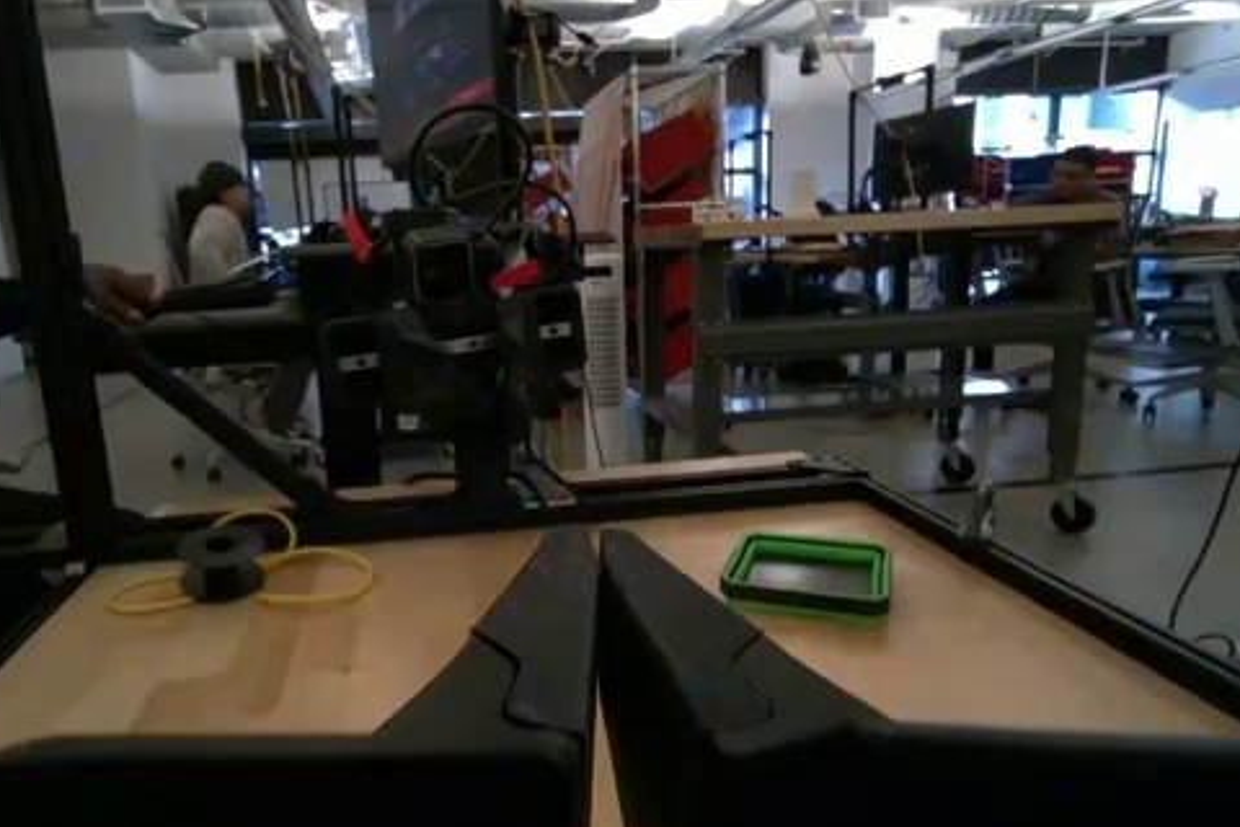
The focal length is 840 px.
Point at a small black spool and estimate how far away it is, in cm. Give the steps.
Pixel: (223, 575)
Endpoints: (185, 567), (257, 561)
Apparent span = √((257 − 185)² + (567 − 561)²) = 72 px
Physical span ≈ 5.4 cm
Distance = focal length × physical span ÷ apparent span = 840 × 5.4 ÷ 72 = 63.0 cm
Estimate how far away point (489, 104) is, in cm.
101.7
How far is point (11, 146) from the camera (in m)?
0.679
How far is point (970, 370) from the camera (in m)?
3.373
